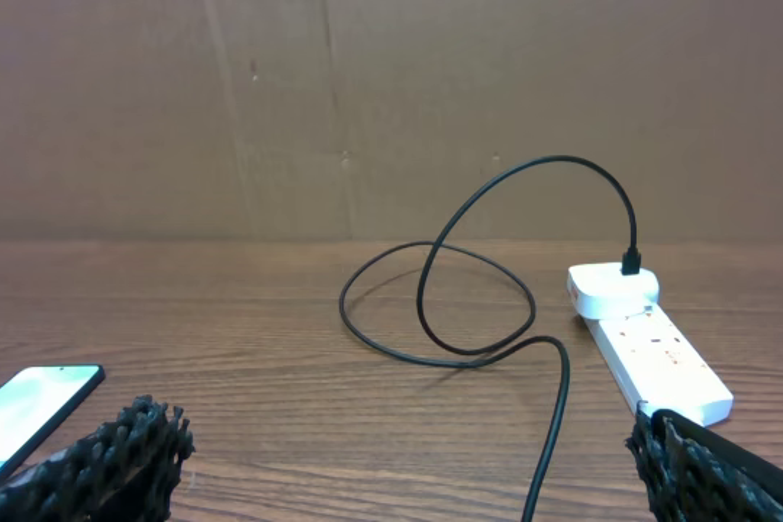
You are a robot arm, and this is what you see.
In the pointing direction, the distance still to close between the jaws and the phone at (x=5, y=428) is 0.19 m.
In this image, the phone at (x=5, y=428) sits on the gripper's left.
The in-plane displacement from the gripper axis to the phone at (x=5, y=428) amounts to 0.31 m left and 0.19 m down.
